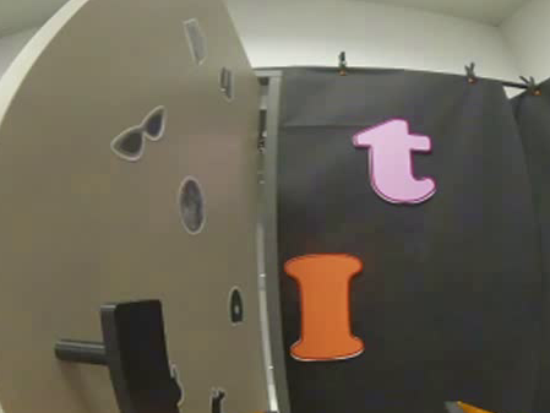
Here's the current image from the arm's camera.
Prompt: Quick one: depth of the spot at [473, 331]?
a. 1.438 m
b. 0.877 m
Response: b

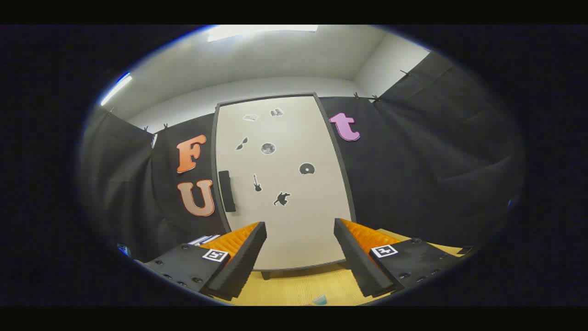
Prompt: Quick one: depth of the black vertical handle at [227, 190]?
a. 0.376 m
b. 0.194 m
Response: a

